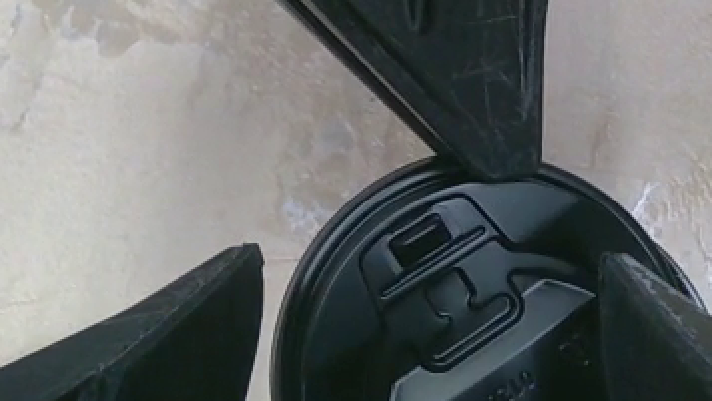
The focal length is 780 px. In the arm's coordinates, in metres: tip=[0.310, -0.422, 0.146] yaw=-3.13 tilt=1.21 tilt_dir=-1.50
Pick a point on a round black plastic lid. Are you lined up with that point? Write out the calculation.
Round black plastic lid: pixel (439, 378)
Going straight down, the gripper lands at: (435, 281)
Offset right in the image: about 0.000 m
Offset up in the image: about -0.019 m
Image right, in the arm's axes = (cos(yaw), sin(yaw)) = (cos(-3.13), sin(-3.13)) = (-1.000, -0.012)
Image up, in the arm's axes = (-sin(yaw), cos(yaw)) = (0.012, -1.000)
Move = offset right * image right + offset up * image up = 0.000 * (-1.000, -0.012) + (-0.019) * (0.012, -1.000) = (0.000, 0.019) m
Goal = tip + move = (0.310, -0.422) + (0.000, 0.019) = (0.310, -0.403) m
Distance to move = sqrt(0.000^2 + 0.019^2) = 0.019 m
Lined up (within 0.02 m)? 0.019 < 0.02, so yes
